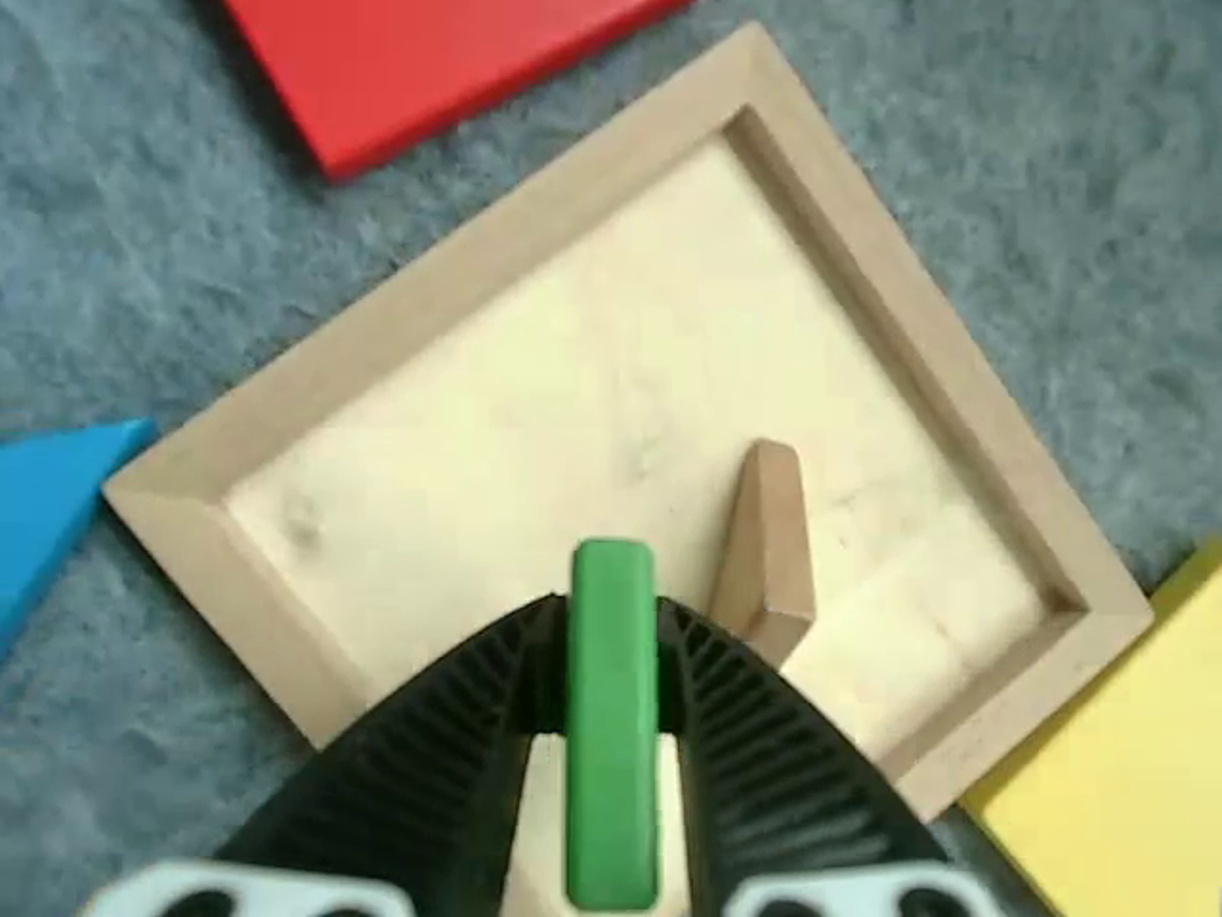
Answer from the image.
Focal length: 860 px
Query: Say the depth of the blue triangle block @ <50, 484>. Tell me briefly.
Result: The depth is 12.1 cm.
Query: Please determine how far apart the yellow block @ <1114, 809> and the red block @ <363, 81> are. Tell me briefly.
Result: That's roughly 17.1 cm.
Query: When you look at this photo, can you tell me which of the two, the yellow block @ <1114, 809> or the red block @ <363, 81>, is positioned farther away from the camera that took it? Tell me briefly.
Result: Probably the yellow block.
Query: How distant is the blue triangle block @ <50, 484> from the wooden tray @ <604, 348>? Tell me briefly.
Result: roughly 8.2 cm
